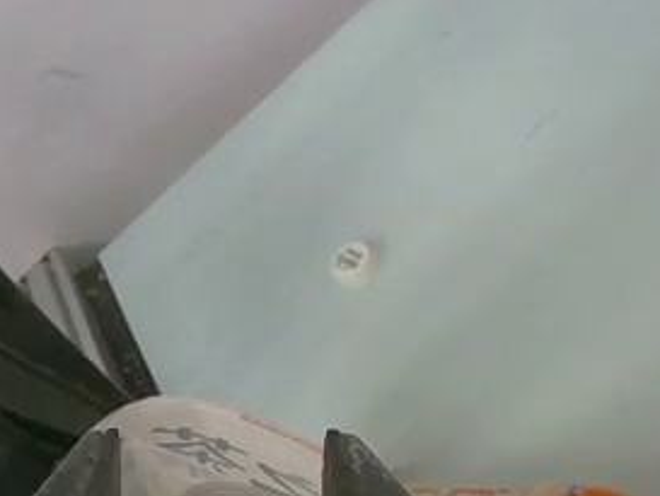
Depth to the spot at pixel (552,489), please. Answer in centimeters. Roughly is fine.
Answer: That's 42 cm.
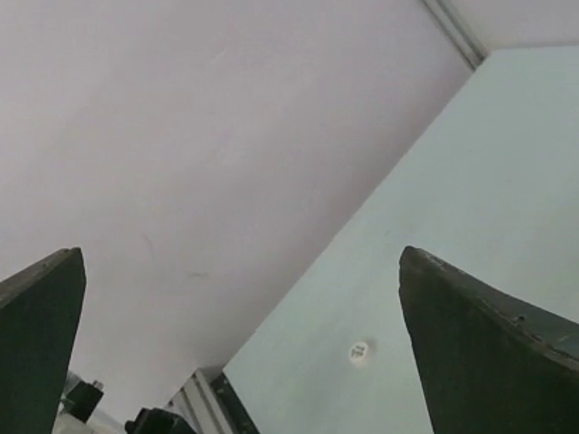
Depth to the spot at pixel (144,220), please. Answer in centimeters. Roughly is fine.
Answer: That's 86 cm.
